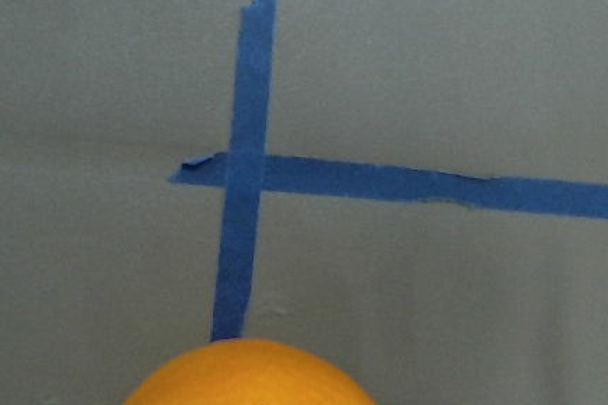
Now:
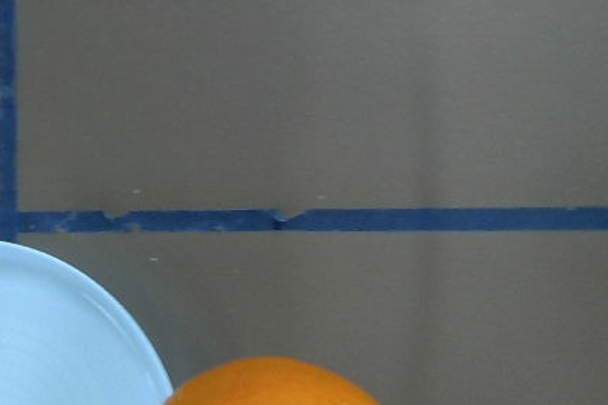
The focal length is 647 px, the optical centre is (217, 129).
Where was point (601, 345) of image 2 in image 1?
out of view
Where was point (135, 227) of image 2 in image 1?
out of view
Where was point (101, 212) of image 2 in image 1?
out of view
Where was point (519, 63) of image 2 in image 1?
out of view
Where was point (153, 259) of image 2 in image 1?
out of view
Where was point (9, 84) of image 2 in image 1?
out of view
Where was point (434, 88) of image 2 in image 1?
out of view
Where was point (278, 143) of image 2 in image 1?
out of view
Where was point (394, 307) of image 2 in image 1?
out of view
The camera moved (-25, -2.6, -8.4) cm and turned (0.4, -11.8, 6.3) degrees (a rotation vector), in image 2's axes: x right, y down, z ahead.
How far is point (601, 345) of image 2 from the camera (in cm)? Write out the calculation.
Same point in image 1: out of view, so can't triangulate
Estimated depth ≈ 27.0 cm
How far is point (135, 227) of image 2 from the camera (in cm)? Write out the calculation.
Same point in image 1: out of view, so can't triangulate
Estimated depth ≈ 30.0 cm
